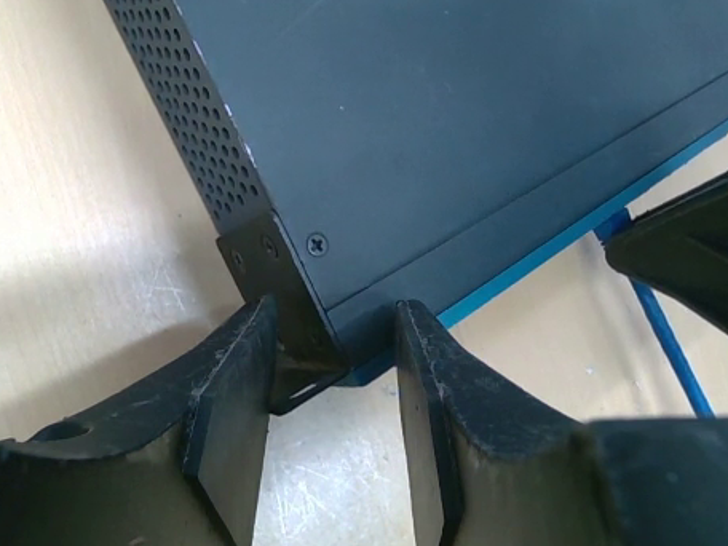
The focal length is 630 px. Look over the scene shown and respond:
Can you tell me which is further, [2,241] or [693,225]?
[693,225]

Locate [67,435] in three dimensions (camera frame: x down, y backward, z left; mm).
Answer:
(19, -72, 34)

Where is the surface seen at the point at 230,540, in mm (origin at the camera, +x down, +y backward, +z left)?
(43, -101, 21)

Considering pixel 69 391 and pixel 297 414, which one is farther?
pixel 297 414

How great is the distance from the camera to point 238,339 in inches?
4.47

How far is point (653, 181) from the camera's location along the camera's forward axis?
0.653 feet

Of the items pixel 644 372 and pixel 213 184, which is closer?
pixel 213 184

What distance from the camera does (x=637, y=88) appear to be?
199 mm

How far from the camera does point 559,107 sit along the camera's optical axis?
0.183 m

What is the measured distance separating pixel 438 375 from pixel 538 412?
0.018m

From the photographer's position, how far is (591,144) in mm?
187

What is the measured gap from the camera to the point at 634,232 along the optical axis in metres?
0.215

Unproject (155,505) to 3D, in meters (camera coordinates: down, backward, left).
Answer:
(0.024, -0.066, 0.022)

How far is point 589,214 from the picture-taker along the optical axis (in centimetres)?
18.3

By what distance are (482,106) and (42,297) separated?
124 millimetres

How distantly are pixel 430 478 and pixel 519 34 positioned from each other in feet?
0.463

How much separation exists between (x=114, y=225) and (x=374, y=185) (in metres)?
0.068

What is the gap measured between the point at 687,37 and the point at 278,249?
170 millimetres

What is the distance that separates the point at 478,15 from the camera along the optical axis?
0.173 meters

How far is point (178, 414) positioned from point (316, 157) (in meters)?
0.082

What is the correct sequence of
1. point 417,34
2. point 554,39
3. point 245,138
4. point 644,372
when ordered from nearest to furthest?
point 245,138 → point 417,34 → point 554,39 → point 644,372

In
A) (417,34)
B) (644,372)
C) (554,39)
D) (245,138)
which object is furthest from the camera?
(644,372)

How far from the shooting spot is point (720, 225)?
187 mm
